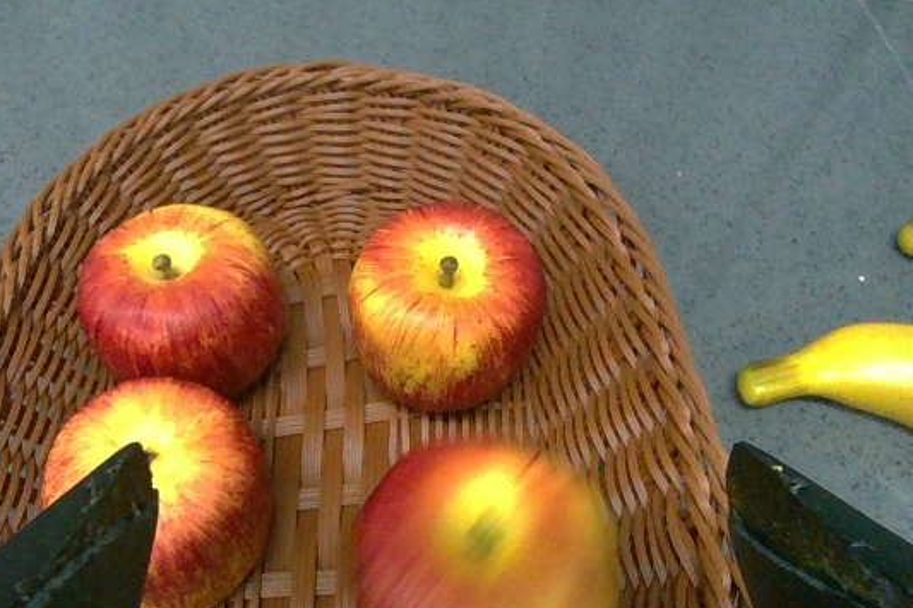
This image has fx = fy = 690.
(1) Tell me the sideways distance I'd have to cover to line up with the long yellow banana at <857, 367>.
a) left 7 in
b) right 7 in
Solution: b
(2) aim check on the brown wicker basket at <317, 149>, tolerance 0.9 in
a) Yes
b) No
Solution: b
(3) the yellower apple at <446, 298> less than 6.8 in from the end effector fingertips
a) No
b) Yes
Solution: b
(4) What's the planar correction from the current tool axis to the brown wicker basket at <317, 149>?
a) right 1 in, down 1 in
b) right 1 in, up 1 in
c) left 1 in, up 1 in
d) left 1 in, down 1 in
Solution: d
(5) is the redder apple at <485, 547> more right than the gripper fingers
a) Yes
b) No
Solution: a
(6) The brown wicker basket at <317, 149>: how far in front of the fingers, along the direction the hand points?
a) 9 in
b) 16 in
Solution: a
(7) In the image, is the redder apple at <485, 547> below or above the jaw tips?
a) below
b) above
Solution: a
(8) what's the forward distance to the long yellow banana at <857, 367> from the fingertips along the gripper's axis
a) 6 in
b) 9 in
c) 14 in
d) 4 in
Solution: a
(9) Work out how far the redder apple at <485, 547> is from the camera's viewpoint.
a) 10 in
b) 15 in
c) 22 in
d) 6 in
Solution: d
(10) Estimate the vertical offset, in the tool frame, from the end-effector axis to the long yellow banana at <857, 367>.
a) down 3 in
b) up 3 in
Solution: a
